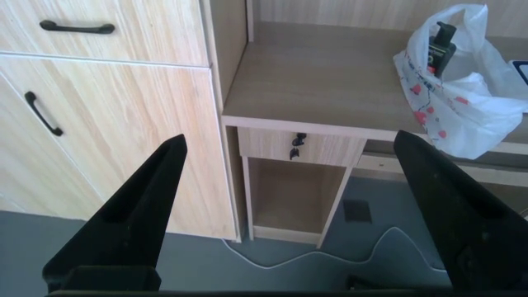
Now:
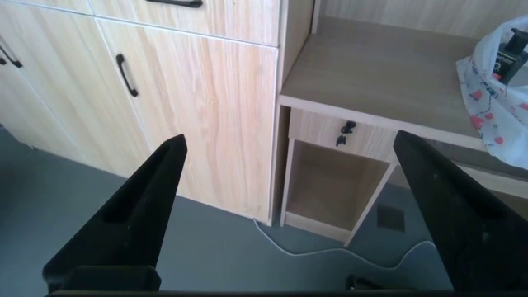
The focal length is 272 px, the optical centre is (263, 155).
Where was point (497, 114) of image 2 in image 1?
[437, 107]
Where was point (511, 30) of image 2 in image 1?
[437, 23]
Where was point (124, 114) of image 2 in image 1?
[53, 155]
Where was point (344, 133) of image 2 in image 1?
[296, 145]
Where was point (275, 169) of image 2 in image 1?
[233, 188]
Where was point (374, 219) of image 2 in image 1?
[342, 215]
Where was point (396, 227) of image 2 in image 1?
[363, 219]
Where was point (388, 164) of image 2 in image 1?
[344, 168]
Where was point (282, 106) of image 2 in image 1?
[227, 127]
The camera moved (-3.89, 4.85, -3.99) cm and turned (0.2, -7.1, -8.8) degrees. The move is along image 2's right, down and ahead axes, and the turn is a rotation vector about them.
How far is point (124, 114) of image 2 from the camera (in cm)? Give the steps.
Match in image 1: (53, 155)
Lens distortion: small
Corrected for the turn = (53, 155) rotated by (-0.2, 7.1, 8.8) degrees = (104, 129)
Shift in x = 104 - 124 = -20 px
Pixels from centre = 104 - 263 = -159 px
Depth = (focal length * move right - pixels from centre * move ahead) / shift = (272 * (-3.89) - (-159) * (-3.99)) / (-20) = (-1058.08 - 634.41) / (-20) = -1692.49 / (-20) = 84.6 cm
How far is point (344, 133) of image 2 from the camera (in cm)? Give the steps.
Match in image 1: (296, 145)
Lens distortion: small
Corrected for the turn = (296, 145) rotated by (-0.2, 7.1, 8.8) degrees = (332, 154)
Shift in y = 154 - 133 = 21 px
Pixels from centre = 154 - 155 = -1 px
Depth = (focal length * move down - pixels from centre * move ahead) / shift = (272 * 4.85 - (-1) * (-3.99)) / 21 = (1319.2 - 3.99) / 21 = 1315.21 / 21 = 62.6 cm
